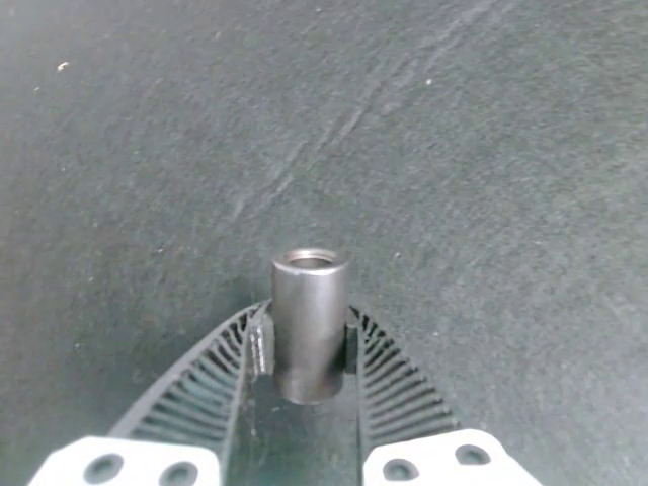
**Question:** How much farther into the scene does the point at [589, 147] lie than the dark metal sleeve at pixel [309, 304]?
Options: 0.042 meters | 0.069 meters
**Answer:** 0.042 meters

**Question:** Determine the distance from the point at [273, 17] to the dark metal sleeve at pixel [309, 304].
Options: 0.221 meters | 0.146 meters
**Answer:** 0.146 meters

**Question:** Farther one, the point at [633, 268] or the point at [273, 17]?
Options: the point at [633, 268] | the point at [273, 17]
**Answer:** the point at [273, 17]

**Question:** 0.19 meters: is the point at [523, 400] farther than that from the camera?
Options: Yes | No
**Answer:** No

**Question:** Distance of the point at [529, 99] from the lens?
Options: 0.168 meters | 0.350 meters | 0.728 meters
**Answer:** 0.168 meters

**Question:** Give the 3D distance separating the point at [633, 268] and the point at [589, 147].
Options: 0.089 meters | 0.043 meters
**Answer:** 0.043 meters

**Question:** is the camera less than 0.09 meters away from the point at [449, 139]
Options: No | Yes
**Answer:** No

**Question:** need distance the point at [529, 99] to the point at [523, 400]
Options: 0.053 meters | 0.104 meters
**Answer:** 0.104 meters

